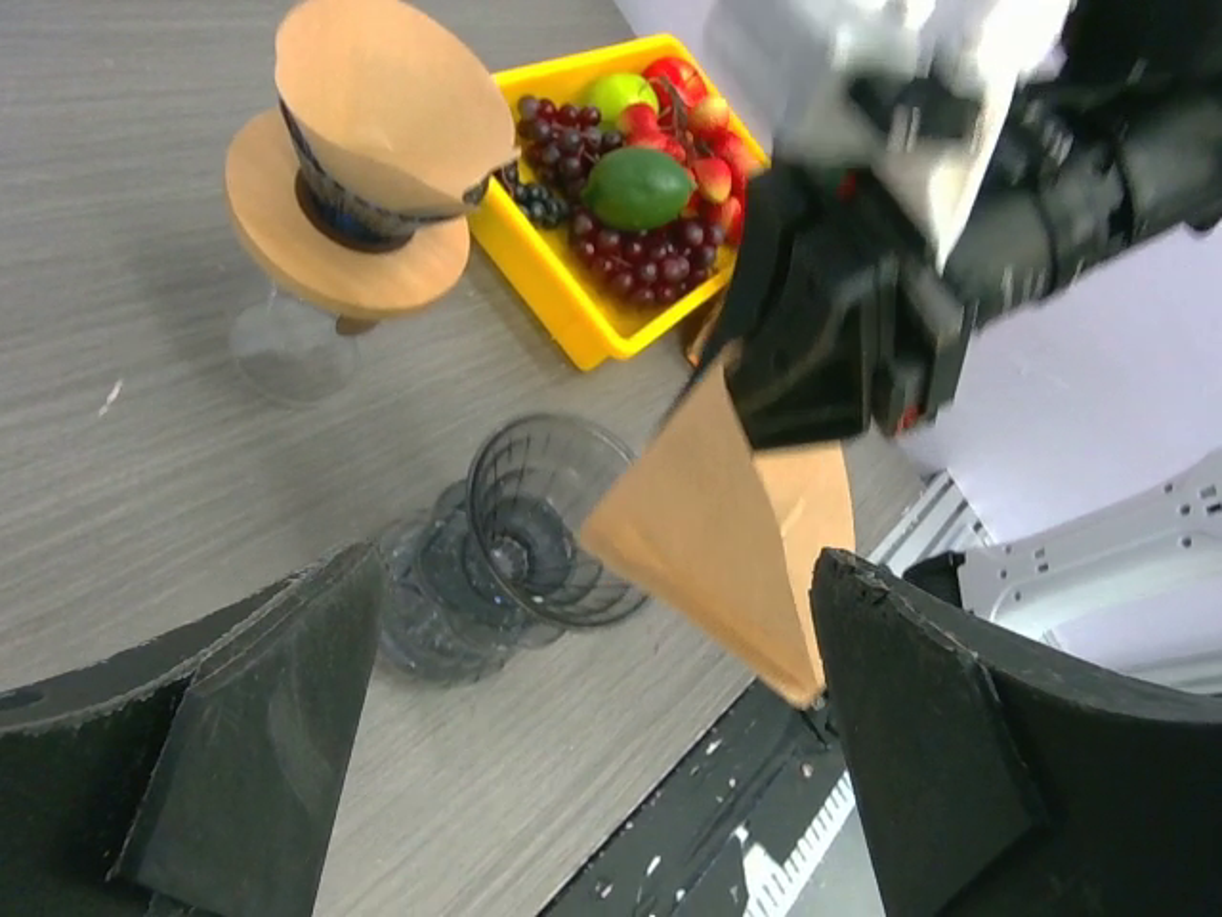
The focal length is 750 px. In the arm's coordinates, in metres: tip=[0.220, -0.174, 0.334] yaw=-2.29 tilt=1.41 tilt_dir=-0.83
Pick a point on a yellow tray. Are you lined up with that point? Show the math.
Yellow tray: at (592, 325)
Spot straight below the gripper: (268, 749)
Error right in the picture ≈ 0.157 m
Error up in the picture ≈ 0.301 m
Picture right, in the arm's axes = (cos(yaw), sin(yaw)) = (cos(-2.29), sin(-2.29)) = (-0.659, -0.752)
Picture up, in the arm's axes = (-sin(yaw), cos(yaw)) = (0.752, -0.659)
Move = error right × picture right + error up × picture up = 0.157 × (-0.659, -0.752) + 0.301 × (0.752, -0.659) = (0.123, -0.316) m
New position = tip + move = (0.220, -0.174) + (0.123, -0.316) = (0.343, -0.490) m
Distance to move = √(0.123² + (-0.316)²) = 0.339 m
Lined up (within 0.02 m)? 0.339 ≥ 0.02, so no
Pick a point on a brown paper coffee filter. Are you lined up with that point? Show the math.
Brown paper coffee filter: at (401, 113)
Spot straight below the gripper: (268, 749)
Error right in the picture ≈ -0.029 m, ignoring height (the point only appears right of the landing spot because of the viewpoint)
Error up in the picture ≈ 0.264 m
Picture right, in the arm's axes = (cos(yaw), sin(yaw)) = (cos(-2.29), sin(-2.29)) = (-0.659, -0.752)
Picture up, in the arm's axes = (-sin(yaw), cos(yaw)) = (0.752, -0.659)
Move = error right × picture right + error up × picture up = -0.029 × (-0.659, -0.752) + 0.264 × (0.752, -0.659) = (0.218, -0.152) m
New position = tip + move = (0.220, -0.174) + (0.218, -0.152) = (0.438, -0.326) m
Distance to move = √(0.218² + (-0.152)²) = 0.266 m
Lined up (within 0.02 m)? 0.266 ≥ 0.02, so no
